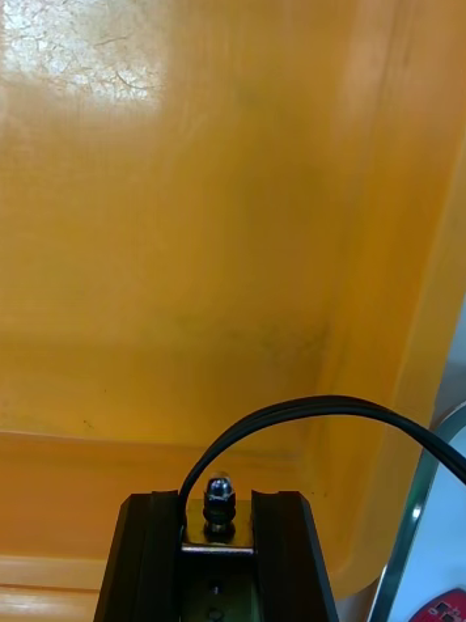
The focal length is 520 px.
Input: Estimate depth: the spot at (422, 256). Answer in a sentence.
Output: The camera sees the spot at (422, 256) at a depth of 6.6 inches.
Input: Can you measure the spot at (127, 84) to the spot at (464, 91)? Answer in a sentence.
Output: Taking depth into account, the spot at (127, 84) and the spot at (464, 91) are 4.8 inches apart.
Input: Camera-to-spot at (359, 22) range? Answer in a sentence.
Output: The depth of the spot at (359, 22) is 7.6 inches.
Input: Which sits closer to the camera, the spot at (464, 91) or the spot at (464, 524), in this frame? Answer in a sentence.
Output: Weighing the spot at (464, 91) against the spot at (464, 524) for camera distance, the nearer is the spot at (464, 91).
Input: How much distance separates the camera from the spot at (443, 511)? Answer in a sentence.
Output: The estimated depth of the spot at (443, 511) from the camera is 11.5 inches.
